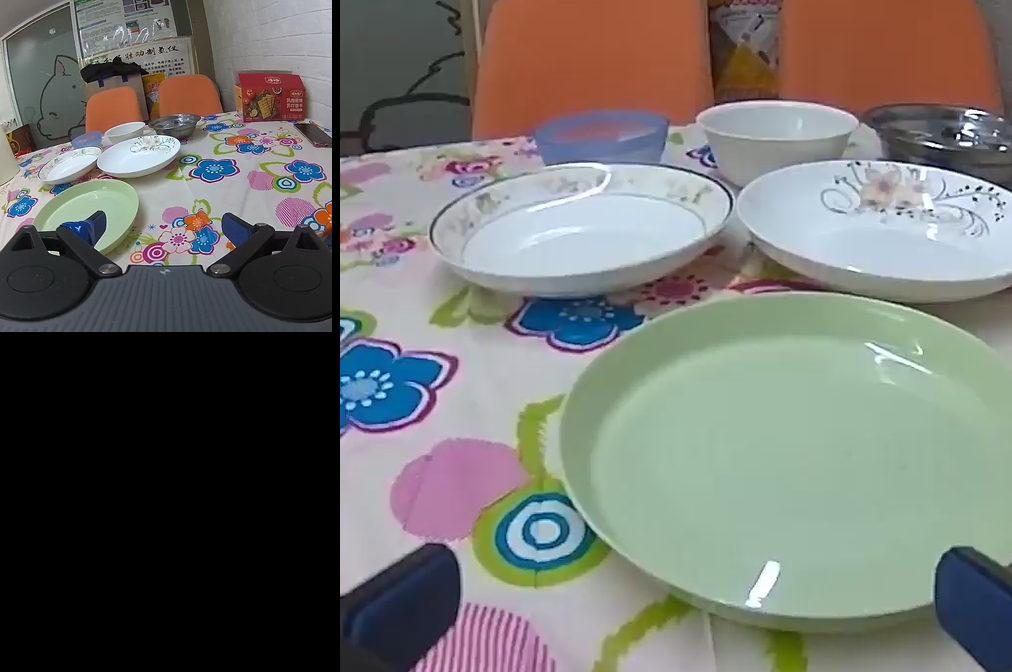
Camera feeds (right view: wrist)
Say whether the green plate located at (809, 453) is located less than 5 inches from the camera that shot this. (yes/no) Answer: no
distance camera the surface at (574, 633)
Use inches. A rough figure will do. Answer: 8 inches
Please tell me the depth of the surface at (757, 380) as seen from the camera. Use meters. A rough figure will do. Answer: 0.30 meters
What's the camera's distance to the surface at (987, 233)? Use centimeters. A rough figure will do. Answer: 41 centimeters
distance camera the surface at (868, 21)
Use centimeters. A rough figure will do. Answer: 103 centimeters
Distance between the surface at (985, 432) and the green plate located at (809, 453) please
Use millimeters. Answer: 72 millimeters
